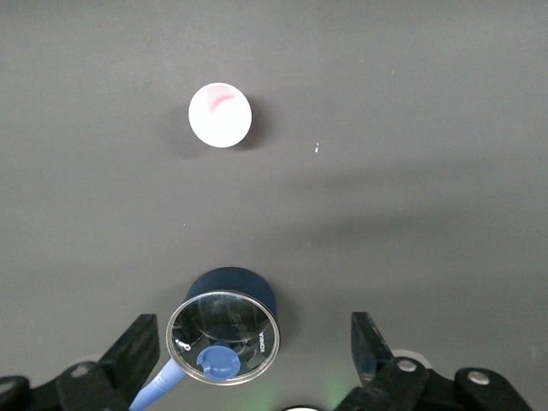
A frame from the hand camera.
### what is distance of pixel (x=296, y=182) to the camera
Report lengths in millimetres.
510 millimetres.

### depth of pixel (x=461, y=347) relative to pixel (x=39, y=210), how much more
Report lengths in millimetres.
90 millimetres.

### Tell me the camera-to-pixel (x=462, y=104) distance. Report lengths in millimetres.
476 millimetres.

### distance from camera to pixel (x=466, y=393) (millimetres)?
92 millimetres.

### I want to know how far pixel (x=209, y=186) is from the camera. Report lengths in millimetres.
510 millimetres.

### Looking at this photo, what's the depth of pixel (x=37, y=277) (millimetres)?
555 millimetres.

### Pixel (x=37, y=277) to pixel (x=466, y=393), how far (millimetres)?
654 millimetres.

